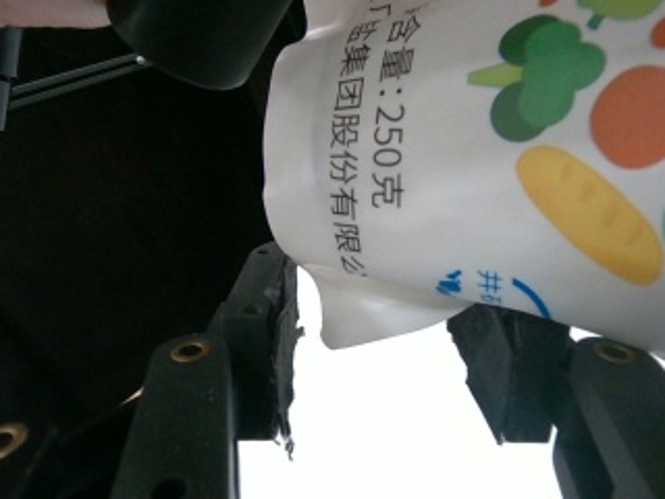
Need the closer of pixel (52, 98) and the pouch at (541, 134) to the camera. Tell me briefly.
It's the pouch at (541, 134).
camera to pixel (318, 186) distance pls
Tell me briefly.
That's 3.3 in.
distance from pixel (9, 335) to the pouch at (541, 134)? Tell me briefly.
It comes to 42.7 in.
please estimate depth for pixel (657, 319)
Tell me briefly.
The camera is 2.6 in from pixel (657, 319).
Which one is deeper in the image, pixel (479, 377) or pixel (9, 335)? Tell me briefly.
Pixel (9, 335), it's more distant.
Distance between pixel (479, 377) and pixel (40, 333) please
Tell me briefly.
About 41.7 in.
